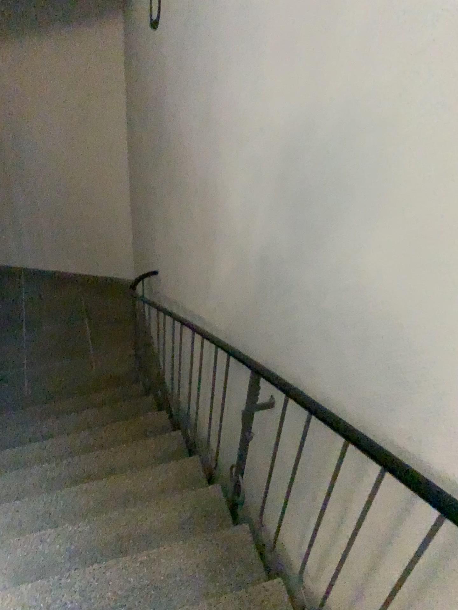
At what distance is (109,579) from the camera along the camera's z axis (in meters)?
1.95

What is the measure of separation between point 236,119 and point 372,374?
1.20 metres

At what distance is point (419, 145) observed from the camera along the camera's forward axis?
3.39ft

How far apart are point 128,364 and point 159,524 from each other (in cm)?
242

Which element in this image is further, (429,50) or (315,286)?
(315,286)

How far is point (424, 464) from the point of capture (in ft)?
3.77

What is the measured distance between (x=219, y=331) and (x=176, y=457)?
32.9 inches

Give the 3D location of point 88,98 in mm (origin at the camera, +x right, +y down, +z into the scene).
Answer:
(-1257, -1807, 4566)

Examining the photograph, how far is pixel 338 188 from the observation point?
136cm

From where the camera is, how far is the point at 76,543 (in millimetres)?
2209

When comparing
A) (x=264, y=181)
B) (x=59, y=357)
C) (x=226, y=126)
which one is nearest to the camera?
(x=264, y=181)

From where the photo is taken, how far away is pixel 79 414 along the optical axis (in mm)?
3676

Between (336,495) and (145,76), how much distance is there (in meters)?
3.22

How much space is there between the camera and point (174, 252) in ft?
11.3

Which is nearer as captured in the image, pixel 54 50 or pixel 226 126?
pixel 226 126

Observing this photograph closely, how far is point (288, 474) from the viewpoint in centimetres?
188

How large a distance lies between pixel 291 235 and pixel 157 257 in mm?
2555

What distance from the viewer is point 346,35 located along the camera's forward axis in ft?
4.05

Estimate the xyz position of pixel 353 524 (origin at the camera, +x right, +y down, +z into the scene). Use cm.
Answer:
(37, 68, 152)

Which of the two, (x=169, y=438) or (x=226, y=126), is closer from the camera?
(x=226, y=126)

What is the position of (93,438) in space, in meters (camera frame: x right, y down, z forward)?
(-0.86, 0.90, 3.25)

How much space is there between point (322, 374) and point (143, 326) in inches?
104

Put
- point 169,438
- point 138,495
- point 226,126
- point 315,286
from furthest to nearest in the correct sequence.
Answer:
point 169,438
point 138,495
point 226,126
point 315,286
